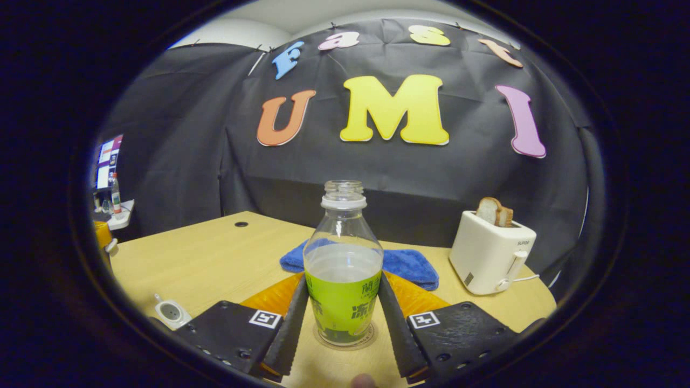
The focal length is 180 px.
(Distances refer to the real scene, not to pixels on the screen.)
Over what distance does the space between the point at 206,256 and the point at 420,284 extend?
52.1cm

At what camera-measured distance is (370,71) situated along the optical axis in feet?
1.656

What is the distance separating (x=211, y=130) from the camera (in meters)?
0.755

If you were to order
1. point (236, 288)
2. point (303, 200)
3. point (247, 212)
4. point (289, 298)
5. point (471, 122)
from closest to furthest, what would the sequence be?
point (289, 298) < point (236, 288) < point (471, 122) < point (303, 200) < point (247, 212)

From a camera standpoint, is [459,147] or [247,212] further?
[247,212]

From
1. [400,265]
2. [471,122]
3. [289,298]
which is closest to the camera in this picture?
[289,298]

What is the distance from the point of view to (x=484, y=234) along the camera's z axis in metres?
0.249

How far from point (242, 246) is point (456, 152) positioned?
694 mm

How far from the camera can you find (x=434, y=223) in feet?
1.545

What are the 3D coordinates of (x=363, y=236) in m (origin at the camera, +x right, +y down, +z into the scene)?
(0.012, 0.030, 0.116)

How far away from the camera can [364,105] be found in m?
0.526

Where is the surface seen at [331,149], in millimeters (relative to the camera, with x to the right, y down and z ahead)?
(-49, -197, 583)

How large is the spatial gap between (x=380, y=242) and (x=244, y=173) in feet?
2.495

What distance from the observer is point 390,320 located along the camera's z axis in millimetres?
76

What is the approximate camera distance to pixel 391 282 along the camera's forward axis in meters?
0.113

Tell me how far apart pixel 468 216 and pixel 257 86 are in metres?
1.345

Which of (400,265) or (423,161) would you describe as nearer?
(400,265)

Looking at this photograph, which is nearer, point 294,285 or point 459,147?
point 294,285

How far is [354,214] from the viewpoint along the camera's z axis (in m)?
0.117

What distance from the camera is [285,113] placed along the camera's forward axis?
0.681 meters

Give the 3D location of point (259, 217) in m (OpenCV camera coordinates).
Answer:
(-0.385, 0.096, 0.698)

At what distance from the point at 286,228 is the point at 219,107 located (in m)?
1.039

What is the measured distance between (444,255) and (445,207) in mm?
162
